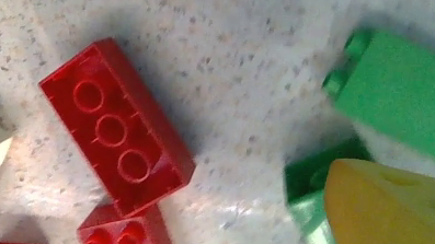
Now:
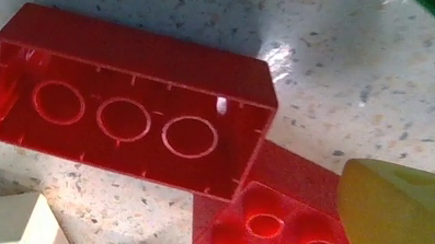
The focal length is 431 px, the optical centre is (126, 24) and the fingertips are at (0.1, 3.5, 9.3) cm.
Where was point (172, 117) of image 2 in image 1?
[135, 148]
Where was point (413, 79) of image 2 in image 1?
[257, 235]
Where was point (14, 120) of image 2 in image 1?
[56, 85]
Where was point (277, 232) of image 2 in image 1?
out of view
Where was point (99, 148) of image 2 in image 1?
[85, 133]
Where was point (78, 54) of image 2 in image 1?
[120, 82]
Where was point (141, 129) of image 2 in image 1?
[114, 142]
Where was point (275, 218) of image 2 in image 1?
out of view
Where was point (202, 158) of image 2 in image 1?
[129, 182]
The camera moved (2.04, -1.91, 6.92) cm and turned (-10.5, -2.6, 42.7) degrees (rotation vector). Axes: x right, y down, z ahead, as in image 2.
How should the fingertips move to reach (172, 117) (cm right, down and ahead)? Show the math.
Same point in image 1: (135, 148)
Lens distortion: small
Corrected for the turn = (135, 148) rotated by (10.5, 2.6, -42.7) degrees = (204, 29)
Shift in y = 29 - 117 = -88 px
Pixels from centre = 29 - 24 = 5 px
Depth = (focal length * move down - pixels from centre * move ahead) / shift = (431 * (-1.91) - 5 * 6.92) / (-88) = (-823.21 - 34.6) / (-88) = -857.81 / (-88) = 9.7 cm
Right of the camera = (x - centre x) * depth / focal length = (172 - 126) * 9.7 / 431 = 1.0 cm
Down from the camera = (y - centre y) * depth / focal length = (117 - 24) * 9.7 / 431 = 2.1 cm
From the fingertips = (right, down, depth) - fingertips = (1.0, 2.1, 9.7) - (0.1, 3.5, 9.3) = (0.9, -1.4, 0.4) cm
If I closed now, would that point be between the fingertips? maybe
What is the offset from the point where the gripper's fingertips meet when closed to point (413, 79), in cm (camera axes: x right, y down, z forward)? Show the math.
Same point in image 1: (257, 235)
Lens distortion: small
Corrected for the turn = (257, 235) rotated by (10.5, 2.6, -42.7) degrees = (350, 10)
Shift in y = 10 - 79 = -69 px
Pixels from centre = 10 - 24 = -14 px
Depth = (focal length * move down - pixels from centre * move ahead) / shift = (431 * (-1.91) - (-14) * 6.92) / (-69) = (-823.21 - (-96.88)) / (-69) = -726.33 / (-69) = 10.5 cm
Right of the camera = (x - centre x) * depth / focal length = (413 - 126) * 10.5 / 431 = 7.0 cm
Down from the camera = (y - centre y) * depth / focal length = (79 - 24) * 10.5 / 431 = 1.3 cm
From the fingertips = (right, down, depth) - fingertips = (7.0, 1.3, 10.5) - (0.1, 3.5, 9.3) = (6.9, -2.2, 1.2) cm
If I closed now, would that point be between the fingertips? no
